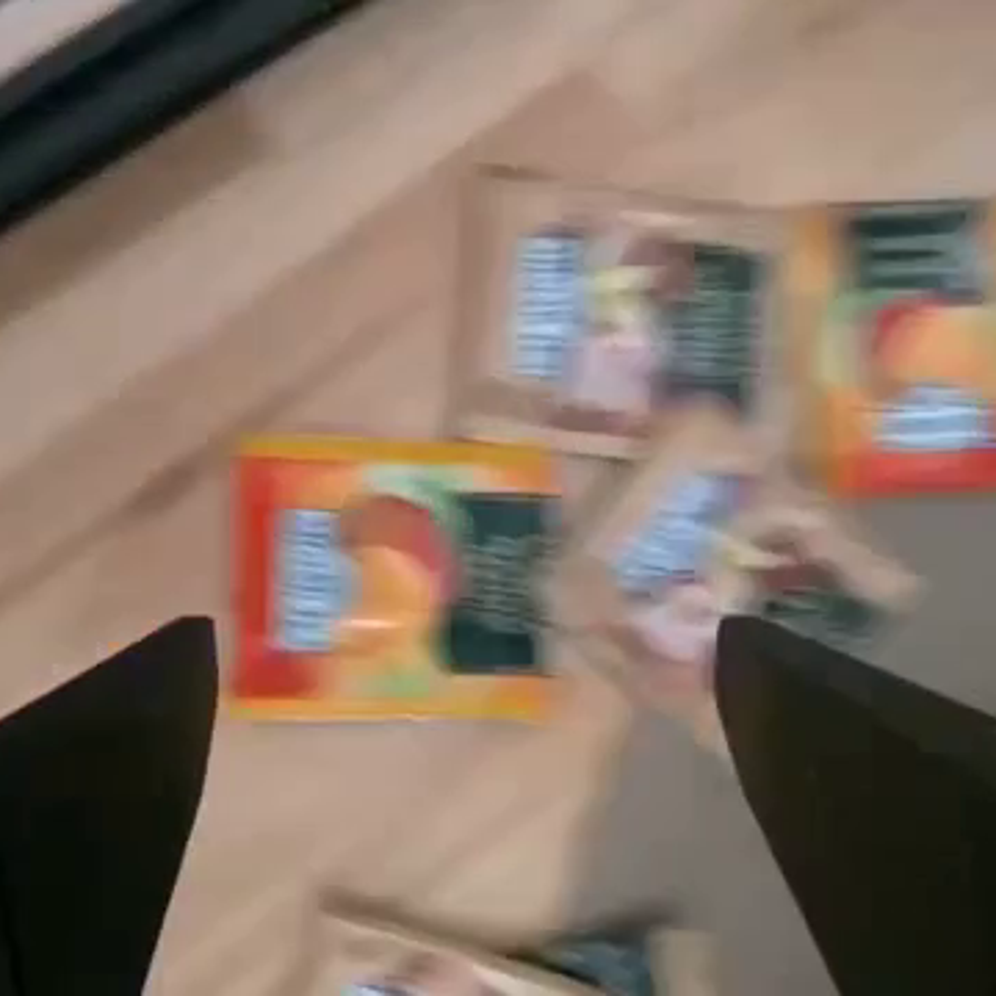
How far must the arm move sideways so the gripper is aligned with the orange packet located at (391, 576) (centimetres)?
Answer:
1.1 to the left
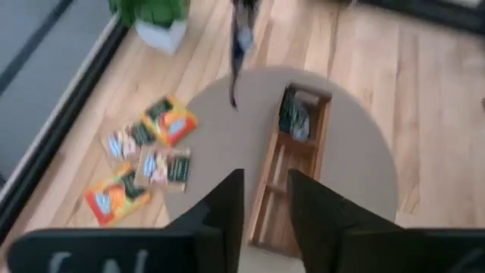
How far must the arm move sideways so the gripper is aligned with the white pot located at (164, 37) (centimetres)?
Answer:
14.5 to the left
